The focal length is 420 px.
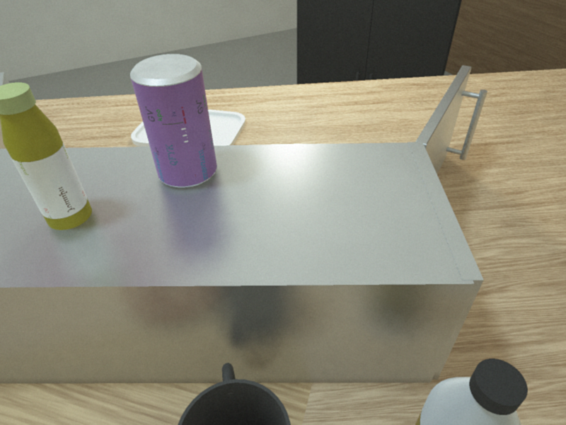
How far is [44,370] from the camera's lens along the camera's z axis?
44.8 cm

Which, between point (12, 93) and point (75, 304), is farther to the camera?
point (75, 304)

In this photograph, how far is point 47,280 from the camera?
1.177 feet

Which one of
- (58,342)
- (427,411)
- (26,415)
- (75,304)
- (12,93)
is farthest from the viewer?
(26,415)

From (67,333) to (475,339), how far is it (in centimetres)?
44.7

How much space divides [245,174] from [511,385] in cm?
31.4

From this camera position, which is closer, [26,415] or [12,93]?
[12,93]

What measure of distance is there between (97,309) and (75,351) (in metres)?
0.09

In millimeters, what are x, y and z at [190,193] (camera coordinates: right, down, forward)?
(-98, -20, 442)

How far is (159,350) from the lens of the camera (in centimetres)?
41.9

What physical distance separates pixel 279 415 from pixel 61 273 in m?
0.22

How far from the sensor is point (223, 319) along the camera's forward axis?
0.38m

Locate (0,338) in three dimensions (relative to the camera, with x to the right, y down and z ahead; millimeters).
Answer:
(-275, 122, 407)

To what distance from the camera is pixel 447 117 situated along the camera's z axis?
1.961 feet

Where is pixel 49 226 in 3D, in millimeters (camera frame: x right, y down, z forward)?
(-227, 13, 407)

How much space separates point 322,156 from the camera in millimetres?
487

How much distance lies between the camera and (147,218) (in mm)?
414

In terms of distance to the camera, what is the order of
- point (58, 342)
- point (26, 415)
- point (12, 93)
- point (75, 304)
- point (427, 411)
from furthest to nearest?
1. point (26, 415)
2. point (58, 342)
3. point (75, 304)
4. point (12, 93)
5. point (427, 411)

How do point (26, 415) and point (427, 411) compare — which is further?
point (26, 415)

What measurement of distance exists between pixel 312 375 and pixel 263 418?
81mm

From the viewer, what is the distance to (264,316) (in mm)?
379

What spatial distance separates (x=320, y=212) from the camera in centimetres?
41.5

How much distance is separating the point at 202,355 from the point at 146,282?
0.380 ft
